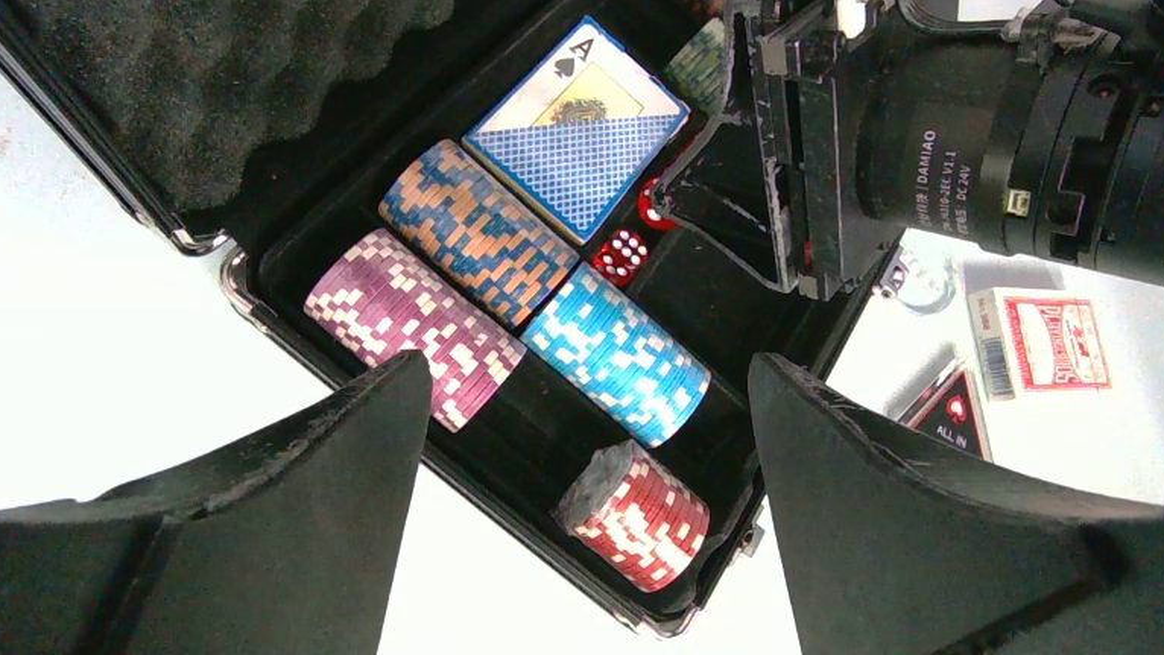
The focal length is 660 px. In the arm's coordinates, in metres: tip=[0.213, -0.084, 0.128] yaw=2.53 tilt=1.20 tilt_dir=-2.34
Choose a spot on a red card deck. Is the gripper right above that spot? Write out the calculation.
Red card deck: at (1046, 341)
Where the gripper would land: (478, 415)
Offset right in the picture ≈ 0.329 m
Offset up in the picture ≈ 0.053 m
Picture right, in the arm's axes = (cos(yaw), sin(yaw)) = (cos(2.53), sin(2.53)) = (-0.819, 0.574)
Picture up, in the arm's axes = (-sin(yaw), cos(yaw)) = (-0.574, -0.819)
Move = offset right × picture right + offset up × picture up = 0.329 × (-0.819, 0.574) + 0.053 × (-0.574, -0.819) = (-0.300, 0.145) m
Target = tip + move = (0.213, -0.084) + (-0.300, 0.145) = (-0.087, 0.061) m
Length of the move = √((-0.300)² + 0.145²) = 0.333 m
Lined up (within 0.02 m)? 0.333 ≥ 0.02, so no
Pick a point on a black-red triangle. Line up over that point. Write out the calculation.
Black-red triangle: at (952, 417)
Where the gripper would land: (478, 415)
Offset right in the picture ≈ 0.258 m
Offset up in the picture ≈ 0.008 m
Picture right, in the arm's axes = (cos(yaw), sin(yaw)) = (cos(2.53), sin(2.53)) = (-0.819, 0.574)
Picture up, in the arm's axes = (-sin(yaw), cos(yaw)) = (-0.574, -0.819)
Move = offset right × picture right + offset up × picture up = 0.258 × (-0.819, 0.574) + 0.008 × (-0.574, -0.819) = (-0.216, 0.142) m
Target = tip + move = (0.213, -0.084) + (-0.216, 0.142) = (-0.003, 0.058) m
Length of the move = √((-0.216)² + 0.142²) = 0.258 m
Lined up before moving (within 0.02 m)? 0.258 ≥ 0.02, so no
